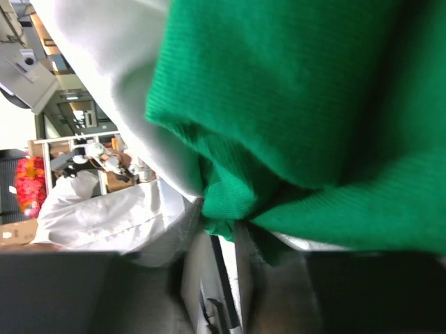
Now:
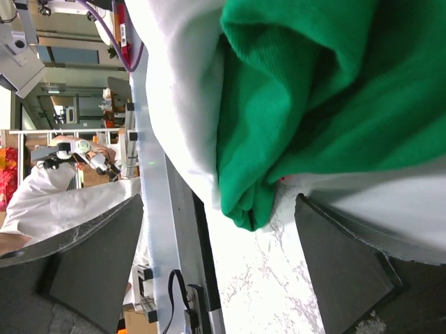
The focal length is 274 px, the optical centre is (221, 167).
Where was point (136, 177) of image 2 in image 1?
[154, 179]
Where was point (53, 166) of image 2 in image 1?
[71, 175]
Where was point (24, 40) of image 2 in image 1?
[32, 57]
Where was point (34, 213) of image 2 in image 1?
[62, 222]
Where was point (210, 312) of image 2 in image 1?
[231, 330]
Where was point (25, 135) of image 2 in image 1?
[49, 143]
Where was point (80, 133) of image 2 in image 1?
[100, 137]
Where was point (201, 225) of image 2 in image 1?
[214, 242]
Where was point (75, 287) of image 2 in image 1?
on the gripper
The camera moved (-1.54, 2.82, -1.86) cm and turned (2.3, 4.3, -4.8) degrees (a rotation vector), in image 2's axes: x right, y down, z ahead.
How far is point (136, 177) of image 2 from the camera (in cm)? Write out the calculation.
Same point in image 1: (154, 179)
Lens distortion: small
Corrected for the turn = (154, 179) rotated by (-2.3, -4.3, 4.8) degrees = (130, 184)
Shift in y = 184 - 177 = 7 px, too small to triangulate
Estimated depth ≈ 124.9 cm
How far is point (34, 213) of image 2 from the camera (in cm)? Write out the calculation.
Same point in image 1: (62, 222)
Lens distortion: small
Corrected for the turn = (62, 222) rotated by (-2.3, -4.3, 4.8) degrees = (27, 221)
Shift in y = 221 - 213 = 8 px, too small to triangulate
Estimated depth ≈ 105.2 cm
